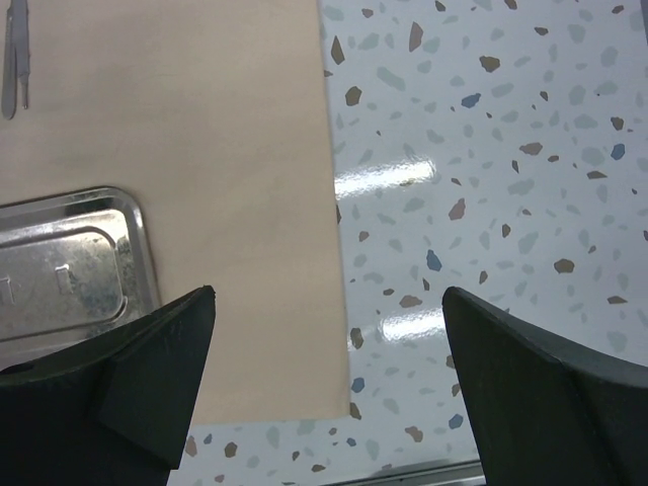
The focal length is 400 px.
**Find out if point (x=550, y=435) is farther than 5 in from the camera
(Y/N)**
N

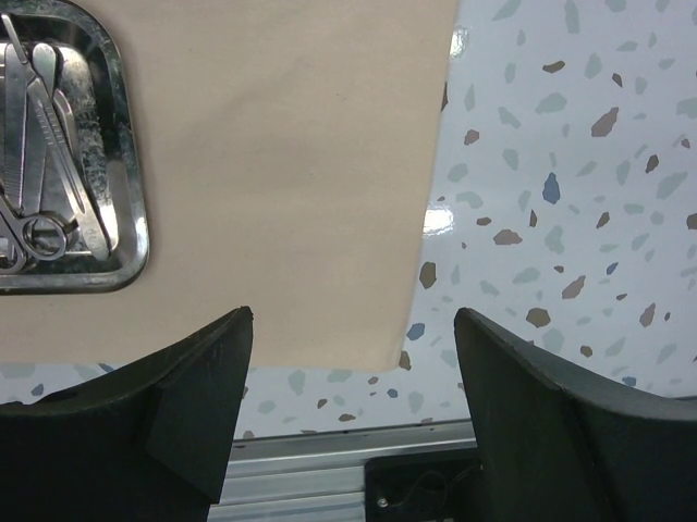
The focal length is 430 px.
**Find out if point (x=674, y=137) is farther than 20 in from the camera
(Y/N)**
N

